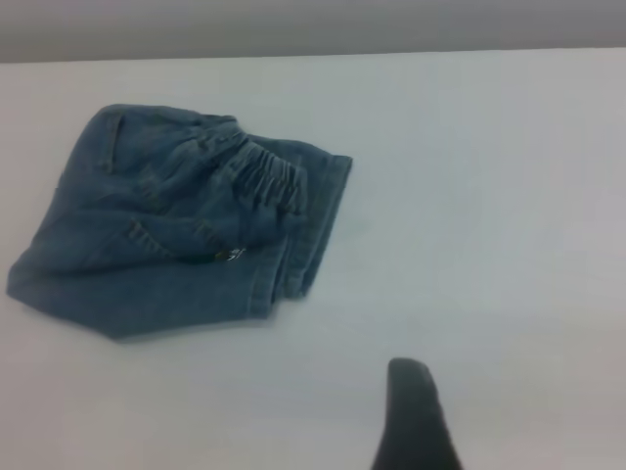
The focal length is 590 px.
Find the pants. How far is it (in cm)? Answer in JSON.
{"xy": [177, 225], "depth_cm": 50.2}
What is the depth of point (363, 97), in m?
0.653
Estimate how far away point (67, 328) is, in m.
0.513
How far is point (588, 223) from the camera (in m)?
0.508
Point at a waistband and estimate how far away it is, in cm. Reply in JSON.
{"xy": [265, 176], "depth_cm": 52.7}
